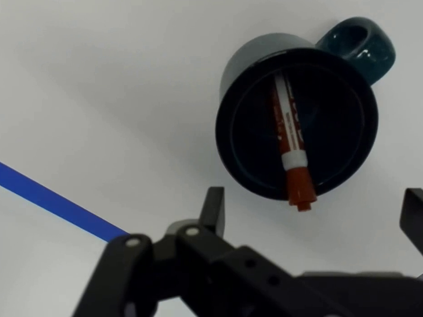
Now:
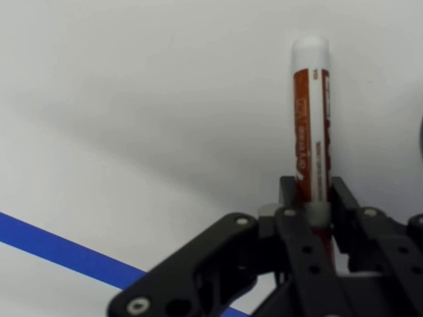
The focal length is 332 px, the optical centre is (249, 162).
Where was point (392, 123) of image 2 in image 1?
[200, 79]
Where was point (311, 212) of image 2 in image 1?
moved
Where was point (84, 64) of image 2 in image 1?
out of view
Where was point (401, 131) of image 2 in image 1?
[207, 86]
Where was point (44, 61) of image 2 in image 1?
out of view
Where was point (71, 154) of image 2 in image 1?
out of view
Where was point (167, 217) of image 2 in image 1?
[24, 120]
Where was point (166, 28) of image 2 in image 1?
out of view
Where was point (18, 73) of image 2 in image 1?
out of view
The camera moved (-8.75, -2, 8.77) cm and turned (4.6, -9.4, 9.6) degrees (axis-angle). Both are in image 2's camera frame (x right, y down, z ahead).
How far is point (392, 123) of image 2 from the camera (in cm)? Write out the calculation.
In image 1: (200, 79)
Lens distortion: small
Without the rotation = (200, 79) rotated by (-4.6, 9.4, -9.6) degrees = (244, 112)
Parallax in x = 244 − 392 = -148 px
Pixels from centre = 244 − 249 = -5 px
Depth = (focal length × move right − pixels from centre × move ahead) ÷ parallax = (332 × (-8.75) − (-5) × 8.77) ÷ (-148) = (-2905 − (-43.85)) ÷ (-148) = -2861.15 ÷ (-148) = 19.3 cm
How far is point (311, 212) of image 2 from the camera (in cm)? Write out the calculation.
In image 1: it moved, so can't triangulate
Estimated depth ≈ 15.4 cm
